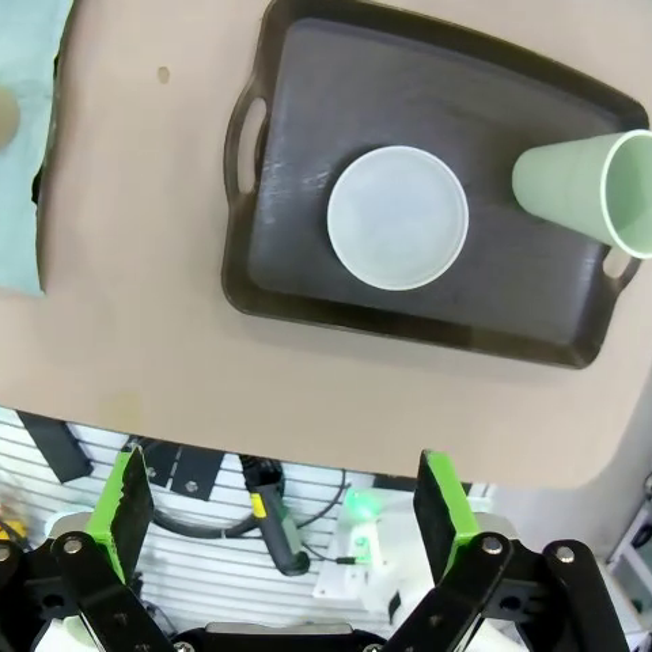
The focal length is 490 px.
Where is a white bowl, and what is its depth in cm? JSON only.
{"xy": [400, 219], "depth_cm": 38.4}
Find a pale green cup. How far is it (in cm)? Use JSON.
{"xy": [596, 184], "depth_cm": 26.1}
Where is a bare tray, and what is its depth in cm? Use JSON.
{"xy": [298, 291], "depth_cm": 44.7}
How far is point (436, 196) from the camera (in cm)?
37.4
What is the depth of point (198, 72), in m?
0.387
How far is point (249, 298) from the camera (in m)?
0.434
